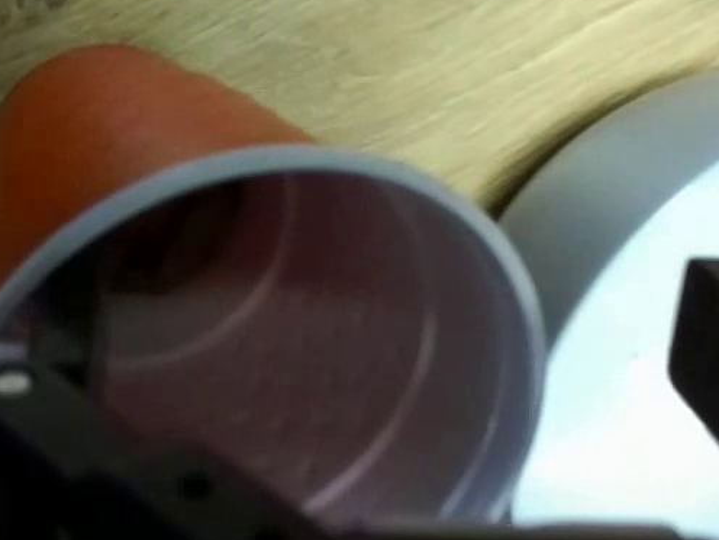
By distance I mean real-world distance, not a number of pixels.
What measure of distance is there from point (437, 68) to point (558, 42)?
0.115 feet

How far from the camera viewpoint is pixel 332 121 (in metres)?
0.27

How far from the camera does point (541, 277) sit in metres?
0.28

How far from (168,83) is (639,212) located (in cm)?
12.0

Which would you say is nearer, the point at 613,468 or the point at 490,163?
the point at 490,163

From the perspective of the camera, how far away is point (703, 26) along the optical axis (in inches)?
12.14

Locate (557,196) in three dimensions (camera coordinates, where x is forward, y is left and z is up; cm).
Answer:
(28.3, -4.9, 1.9)

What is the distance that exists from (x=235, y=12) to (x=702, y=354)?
0.447 ft

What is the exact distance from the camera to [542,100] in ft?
0.97

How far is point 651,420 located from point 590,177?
0.370ft

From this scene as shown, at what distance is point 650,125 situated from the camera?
0.915 feet

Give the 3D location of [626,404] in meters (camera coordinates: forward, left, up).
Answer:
(0.354, -0.081, -0.041)

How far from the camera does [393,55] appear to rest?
0.894 ft

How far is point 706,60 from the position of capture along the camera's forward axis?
1.029ft

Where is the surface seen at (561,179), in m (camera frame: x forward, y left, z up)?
(0.284, -0.050, 0.024)

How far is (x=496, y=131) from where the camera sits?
29.5cm

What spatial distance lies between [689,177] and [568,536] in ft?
0.57

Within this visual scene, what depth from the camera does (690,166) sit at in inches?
10.32
